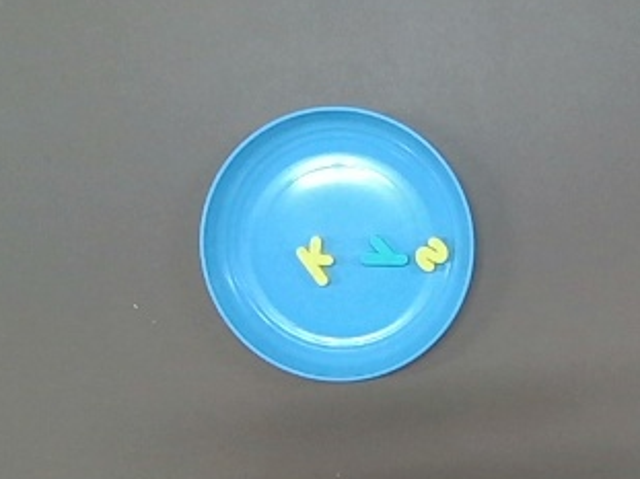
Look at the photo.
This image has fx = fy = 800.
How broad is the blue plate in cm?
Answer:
19.9
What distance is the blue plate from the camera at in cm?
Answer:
59.8
